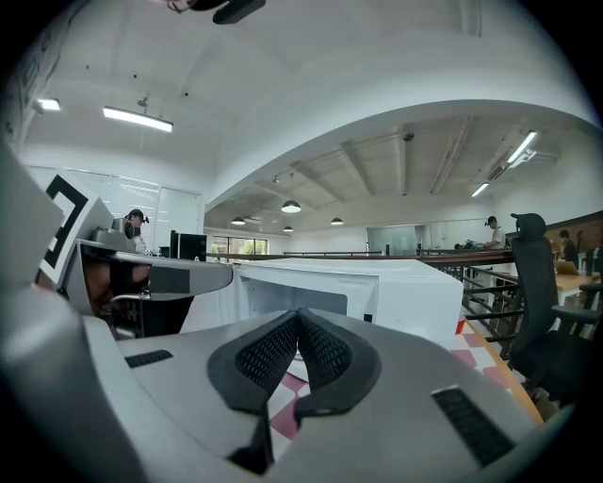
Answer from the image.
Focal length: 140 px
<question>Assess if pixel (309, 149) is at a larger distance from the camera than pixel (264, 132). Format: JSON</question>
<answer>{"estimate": false}</answer>
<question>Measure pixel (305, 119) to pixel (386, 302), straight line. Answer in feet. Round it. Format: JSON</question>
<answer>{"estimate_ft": 6}</answer>
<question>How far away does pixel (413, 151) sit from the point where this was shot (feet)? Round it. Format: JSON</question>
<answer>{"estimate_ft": 9}</answer>
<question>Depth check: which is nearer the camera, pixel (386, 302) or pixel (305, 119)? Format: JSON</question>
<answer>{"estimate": "pixel (386, 302)"}</answer>
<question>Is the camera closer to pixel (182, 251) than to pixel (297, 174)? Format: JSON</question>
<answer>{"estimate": true}</answer>
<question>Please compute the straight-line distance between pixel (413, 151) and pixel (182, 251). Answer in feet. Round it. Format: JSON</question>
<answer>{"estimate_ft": 16}</answer>
